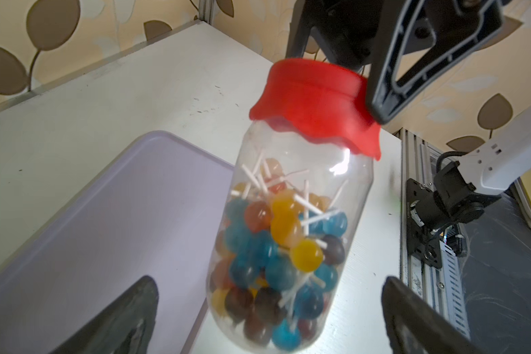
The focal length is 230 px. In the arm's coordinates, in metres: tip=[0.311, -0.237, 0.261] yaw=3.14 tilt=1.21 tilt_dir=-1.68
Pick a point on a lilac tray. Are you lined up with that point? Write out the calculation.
Lilac tray: at (137, 226)
Going straight down, the gripper lands at: (211, 345)
Gap right in the picture ≈ -0.125 m
Gap up in the picture ≈ 0.122 m
Picture right, in the arm's axes = (cos(yaw), sin(yaw)) = (cos(3.14), sin(3.14)) = (-1.000, 0.002)
Picture up, in the arm's axes = (-sin(yaw), cos(yaw)) = (-0.002, -1.000)
Move = gap right × picture right + gap up × picture up = -0.125 × (-1.000, 0.002) + 0.122 × (-0.002, -1.000) = (0.125, -0.122) m
Goal = tip + move = (0.311, -0.237) + (0.125, -0.122) = (0.436, -0.359) m
Distance to move = √(0.125² + (-0.122)²) = 0.175 m
Lined up (within 0.02 m)? 0.175 ≥ 0.02, so no
